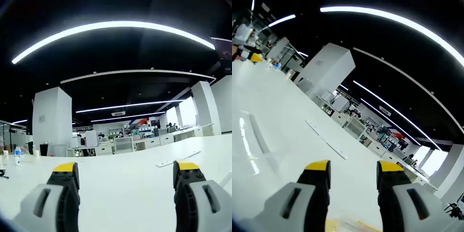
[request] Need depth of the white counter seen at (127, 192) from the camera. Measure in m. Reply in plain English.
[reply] Roughly 0.25 m from the viewpoint.
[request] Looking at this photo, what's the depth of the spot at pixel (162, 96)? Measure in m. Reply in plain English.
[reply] 4.73 m from the camera.
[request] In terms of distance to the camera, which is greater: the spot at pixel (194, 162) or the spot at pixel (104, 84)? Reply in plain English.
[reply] The spot at pixel (104, 84), I'd say.
